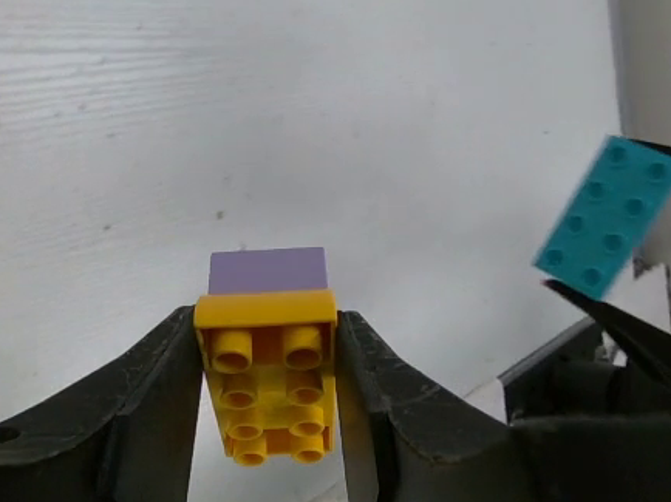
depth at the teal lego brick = 24.5 centimeters
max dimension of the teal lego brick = 6.3 centimeters
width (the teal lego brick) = 3.1 centimeters
